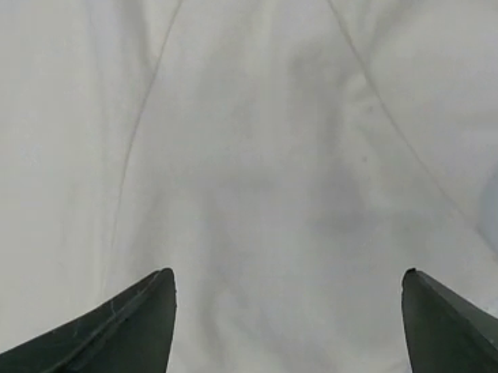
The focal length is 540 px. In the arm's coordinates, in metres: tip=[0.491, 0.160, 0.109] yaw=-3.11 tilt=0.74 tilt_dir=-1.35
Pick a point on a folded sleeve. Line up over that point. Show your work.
Folded sleeve: pixel (295, 128)
Going straight down, the gripper lands at: (324, 226)
Gap right in the image ~ -0.013 m
Gap up in the image ~ 0.042 m
Image right, in the arm's axes = (cos(yaw), sin(yaw)) = (cos(-3.11), sin(-3.11)) = (-1.000, -0.032)
Image up, in the arm's axes = (-sin(yaw), cos(yaw)) = (0.032, -1.000)
Move = gap right * image right + gap up * image up = -0.013 * (-1.000, -0.032) + 0.042 * (0.032, -1.000) = (0.014, -0.042) m
Target = tip + move = (0.491, 0.160) + (0.014, -0.042) = (0.505, 0.118) m
Length of the move = sqrt(0.014**2 + (-0.042)**2) = 0.044 m
Lined up before the move (within 0.02 m)? 0.044 >= 0.02, so no
